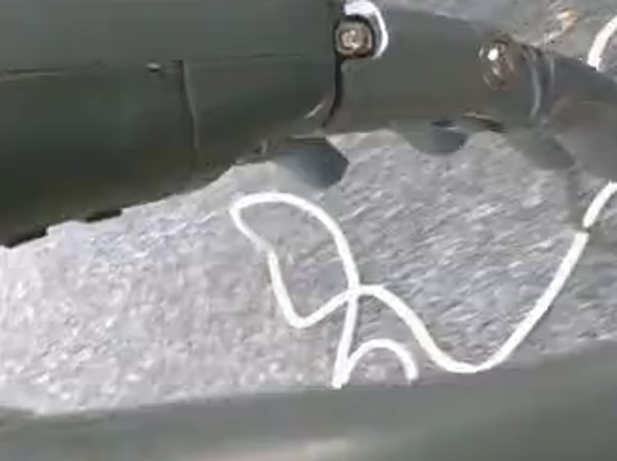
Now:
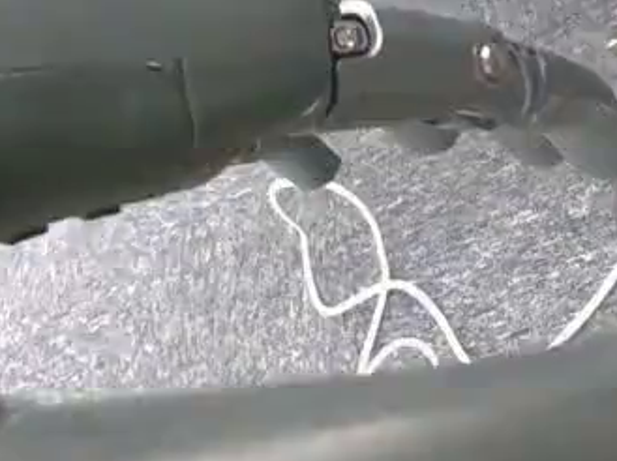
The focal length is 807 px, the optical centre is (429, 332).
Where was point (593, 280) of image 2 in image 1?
[552, 265]
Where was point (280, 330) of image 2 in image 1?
[257, 346]
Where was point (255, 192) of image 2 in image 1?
[222, 214]
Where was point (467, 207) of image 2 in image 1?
[427, 207]
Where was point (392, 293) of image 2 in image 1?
[362, 298]
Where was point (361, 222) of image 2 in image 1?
[326, 232]
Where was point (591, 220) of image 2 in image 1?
[545, 208]
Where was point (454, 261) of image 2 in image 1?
[419, 261]
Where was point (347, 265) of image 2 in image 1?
[316, 276]
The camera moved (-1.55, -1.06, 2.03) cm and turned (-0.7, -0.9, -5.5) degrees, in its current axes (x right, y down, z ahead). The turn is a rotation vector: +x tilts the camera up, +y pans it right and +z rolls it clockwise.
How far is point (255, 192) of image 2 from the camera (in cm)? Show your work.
In image 1: (222, 214)
Lens distortion: small
With the camera's turn undone = (222, 214) rotated by (0.7, 0.9, 5.5) degrees = (248, 186)
Disparity in x = 248 - 255 = -7 px, too small to triangulate
Depth by eye ≈ 96.2 cm
